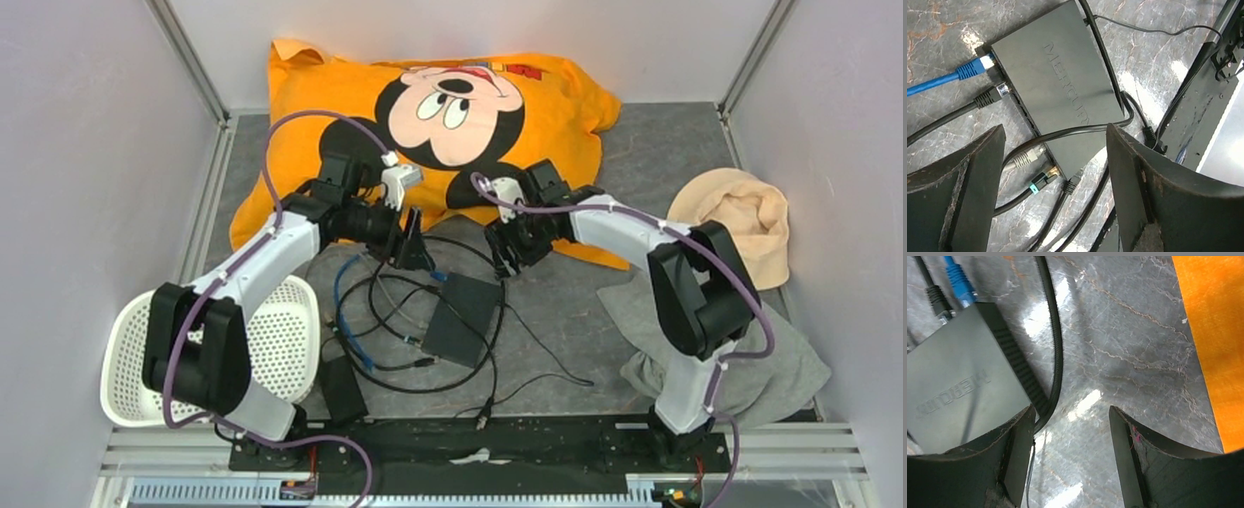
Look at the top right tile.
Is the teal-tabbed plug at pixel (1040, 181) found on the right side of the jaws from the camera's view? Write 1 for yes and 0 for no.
0
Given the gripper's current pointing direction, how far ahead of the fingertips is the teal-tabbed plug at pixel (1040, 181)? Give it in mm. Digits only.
30
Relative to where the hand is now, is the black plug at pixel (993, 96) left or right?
left
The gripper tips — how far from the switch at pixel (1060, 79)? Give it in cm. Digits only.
12.5
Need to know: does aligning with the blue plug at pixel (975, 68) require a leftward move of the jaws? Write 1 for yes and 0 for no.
1
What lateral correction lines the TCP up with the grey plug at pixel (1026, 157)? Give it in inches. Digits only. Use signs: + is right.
-1.1
